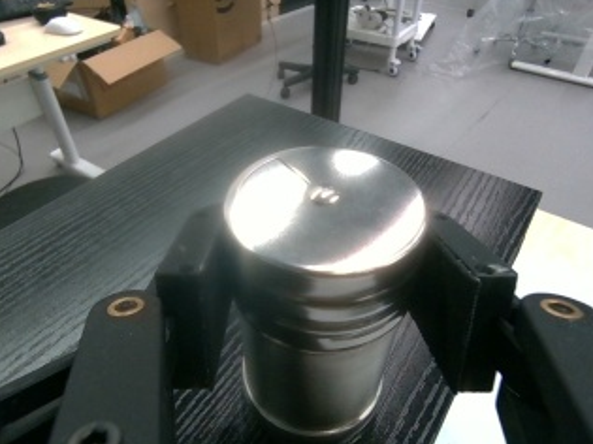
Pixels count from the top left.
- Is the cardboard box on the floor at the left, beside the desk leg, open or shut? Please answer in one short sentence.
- The cardboard box is open.
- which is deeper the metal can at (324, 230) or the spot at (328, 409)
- The spot at (328, 409)
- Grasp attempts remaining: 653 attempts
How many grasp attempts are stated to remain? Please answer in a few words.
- 653 attempts
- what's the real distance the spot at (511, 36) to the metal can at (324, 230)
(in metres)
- Approx. 3.07 m
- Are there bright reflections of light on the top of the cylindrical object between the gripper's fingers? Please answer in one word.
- Yes
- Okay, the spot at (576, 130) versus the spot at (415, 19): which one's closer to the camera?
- The spot at (576, 130)
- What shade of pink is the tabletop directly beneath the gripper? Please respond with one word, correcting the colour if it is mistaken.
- Black
